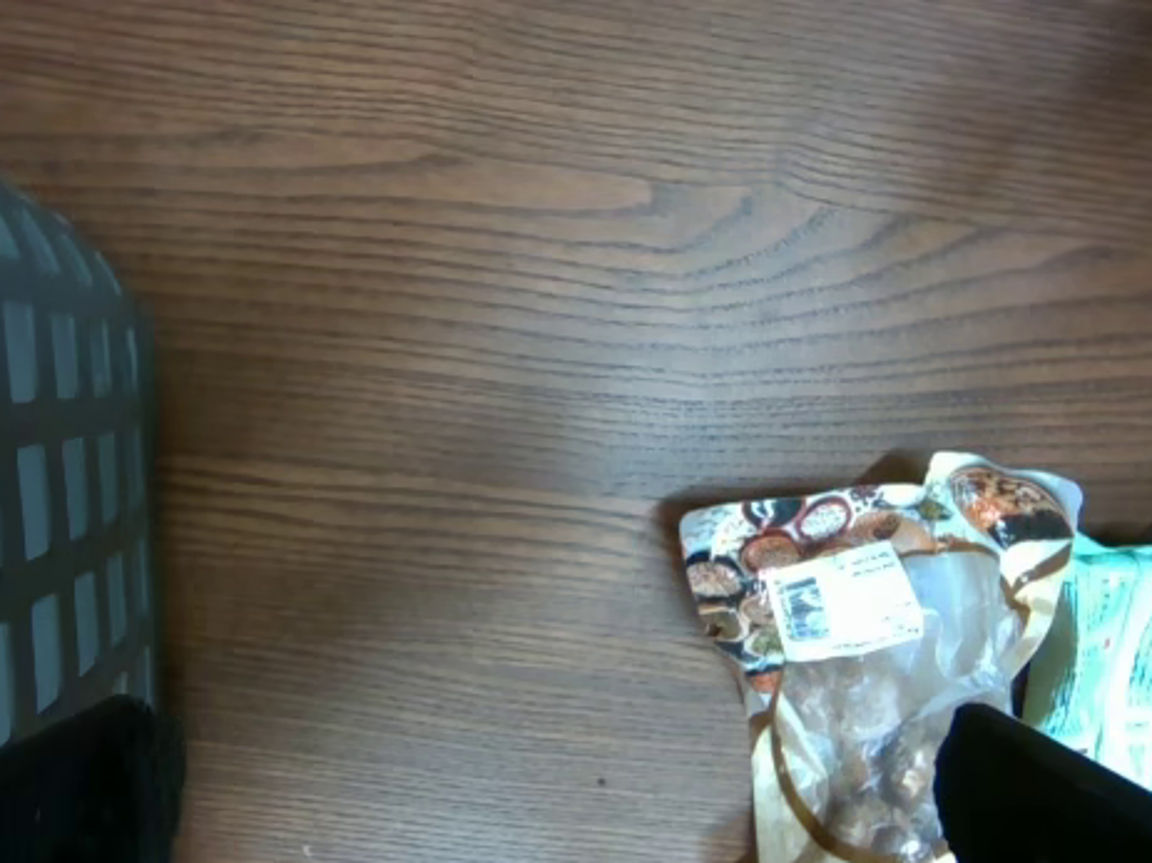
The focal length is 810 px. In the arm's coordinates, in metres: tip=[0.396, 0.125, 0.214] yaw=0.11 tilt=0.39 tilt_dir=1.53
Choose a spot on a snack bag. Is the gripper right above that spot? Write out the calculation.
Snack bag: at (877, 588)
Spot straight below the gripper: (517, 498)
Gap right in the picture ≈ 0.127 m
Gap up in the picture ≈ -0.026 m
Picture right, in the arm's axes = (cos(yaw), sin(yaw)) = (cos(0.11), sin(0.11)) = (0.994, 0.110)
Picture up, in the arm's axes = (-sin(yaw), cos(yaw)) = (-0.110, 0.994)
Move = gap right × picture right + gap up × picture up = 0.127 × (0.994, 0.110) + (-0.026) × (-0.110, 0.994) = (0.129, -0.012) m
Target = tip + move = (0.396, 0.125) + (0.129, -0.012) = (0.525, 0.113) m
Distance to move = √(0.129² + (-0.012)²) = 0.130 m
Lined up (within 0.02 m)? 0.130 ≥ 0.02, so no
